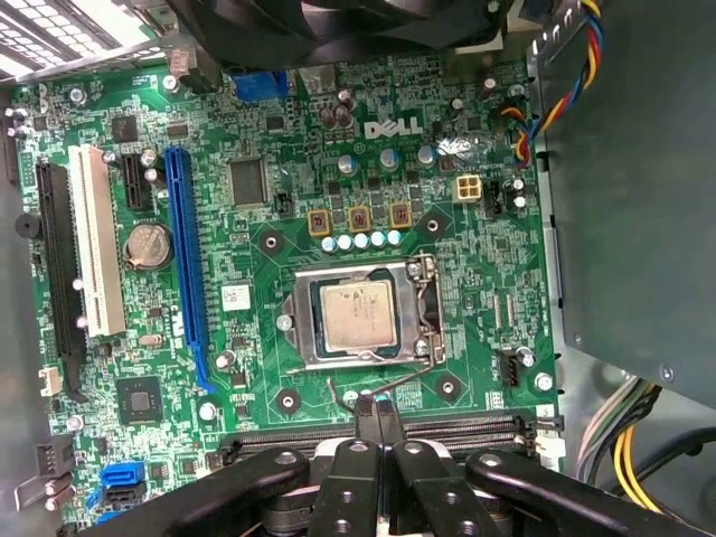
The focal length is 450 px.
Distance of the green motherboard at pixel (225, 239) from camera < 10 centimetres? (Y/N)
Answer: N
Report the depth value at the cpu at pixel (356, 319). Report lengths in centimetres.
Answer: It's 20.2 centimetres away.
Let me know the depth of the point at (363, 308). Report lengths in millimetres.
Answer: 202 millimetres, roughly.
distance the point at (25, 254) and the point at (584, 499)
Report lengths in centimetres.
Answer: It comes to 25.1 centimetres.
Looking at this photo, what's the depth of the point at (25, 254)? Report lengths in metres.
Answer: Roughly 0.216 metres.
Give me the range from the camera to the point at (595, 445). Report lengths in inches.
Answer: 7.6 inches.
